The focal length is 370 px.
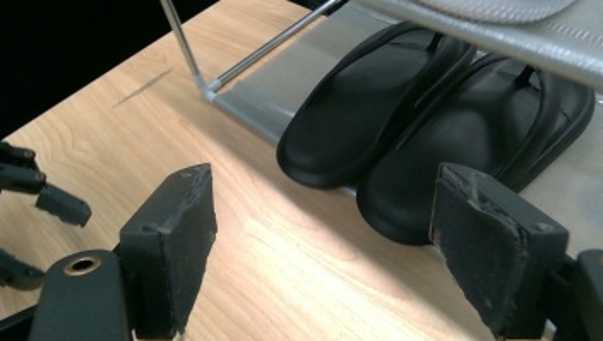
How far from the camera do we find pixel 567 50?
13.9 cm

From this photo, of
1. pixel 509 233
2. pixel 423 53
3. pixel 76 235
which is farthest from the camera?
pixel 423 53

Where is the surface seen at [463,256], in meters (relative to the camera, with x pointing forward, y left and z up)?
(0.085, -0.037, -0.019)

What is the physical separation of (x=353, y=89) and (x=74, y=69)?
3.070ft

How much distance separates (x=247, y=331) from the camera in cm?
28.4

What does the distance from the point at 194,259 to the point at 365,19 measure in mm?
479

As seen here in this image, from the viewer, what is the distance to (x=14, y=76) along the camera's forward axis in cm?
88.4

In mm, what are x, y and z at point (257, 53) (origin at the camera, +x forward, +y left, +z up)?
(473, 56, 149)

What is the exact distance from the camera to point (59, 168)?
1.332 ft

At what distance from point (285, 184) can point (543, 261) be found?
0.297m

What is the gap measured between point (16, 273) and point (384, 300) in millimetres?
253

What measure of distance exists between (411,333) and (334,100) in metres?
0.214

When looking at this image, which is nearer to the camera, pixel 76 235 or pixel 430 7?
pixel 430 7

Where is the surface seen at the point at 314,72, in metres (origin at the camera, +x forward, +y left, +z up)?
(0.440, -0.015, 0.115)

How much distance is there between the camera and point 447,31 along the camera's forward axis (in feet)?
0.534

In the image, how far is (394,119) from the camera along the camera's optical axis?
1.095ft

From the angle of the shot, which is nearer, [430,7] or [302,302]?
[430,7]

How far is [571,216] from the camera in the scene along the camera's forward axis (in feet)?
0.994

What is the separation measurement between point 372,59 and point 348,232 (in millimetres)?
192

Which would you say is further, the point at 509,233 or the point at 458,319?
the point at 458,319

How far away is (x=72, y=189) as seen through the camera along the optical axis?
0.386 meters

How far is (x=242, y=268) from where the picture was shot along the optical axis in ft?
1.031

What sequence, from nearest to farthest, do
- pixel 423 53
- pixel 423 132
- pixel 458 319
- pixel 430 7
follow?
1. pixel 430 7
2. pixel 458 319
3. pixel 423 132
4. pixel 423 53
